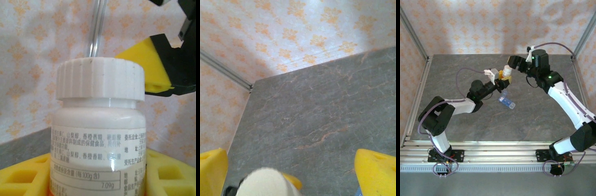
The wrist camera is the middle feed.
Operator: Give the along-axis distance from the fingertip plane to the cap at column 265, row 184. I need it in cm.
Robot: around 0.8 centimetres
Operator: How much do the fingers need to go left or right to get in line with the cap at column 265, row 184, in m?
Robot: 0.019 metres to the left
